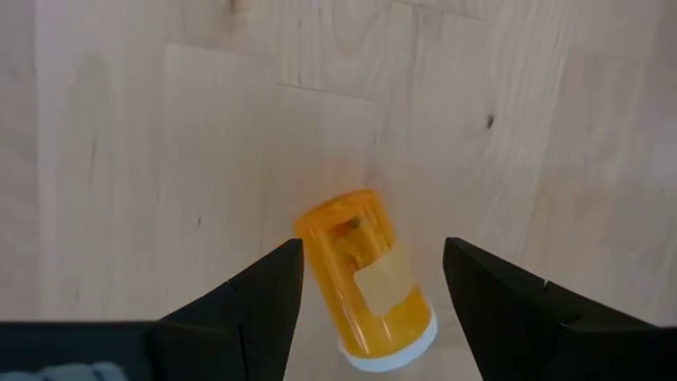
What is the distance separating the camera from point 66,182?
0.143 m

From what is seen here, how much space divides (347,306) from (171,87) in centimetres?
11.6

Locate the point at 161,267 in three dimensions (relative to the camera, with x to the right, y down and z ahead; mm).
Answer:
(-82, 35, 156)

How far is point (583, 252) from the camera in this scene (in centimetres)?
19.4

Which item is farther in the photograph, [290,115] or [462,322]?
[290,115]

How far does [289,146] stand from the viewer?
15.6 centimetres

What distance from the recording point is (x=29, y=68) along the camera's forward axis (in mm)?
134

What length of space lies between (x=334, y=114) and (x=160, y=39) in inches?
3.09

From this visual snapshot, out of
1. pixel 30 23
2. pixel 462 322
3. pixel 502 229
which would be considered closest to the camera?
pixel 462 322

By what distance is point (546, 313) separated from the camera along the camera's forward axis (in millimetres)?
60

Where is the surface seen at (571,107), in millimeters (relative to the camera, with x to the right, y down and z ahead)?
(120, -43, 175)

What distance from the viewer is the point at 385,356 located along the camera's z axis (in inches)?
5.33

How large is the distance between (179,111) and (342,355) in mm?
144

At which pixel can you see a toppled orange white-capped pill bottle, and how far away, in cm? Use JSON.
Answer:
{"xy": [368, 280], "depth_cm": 13.4}

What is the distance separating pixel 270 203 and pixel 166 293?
6.4 centimetres

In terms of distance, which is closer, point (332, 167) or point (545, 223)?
point (332, 167)

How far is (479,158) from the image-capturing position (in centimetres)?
17.2

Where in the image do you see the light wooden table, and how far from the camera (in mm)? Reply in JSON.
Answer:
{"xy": [126, 138], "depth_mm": 144}

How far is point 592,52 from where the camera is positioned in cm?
17.2
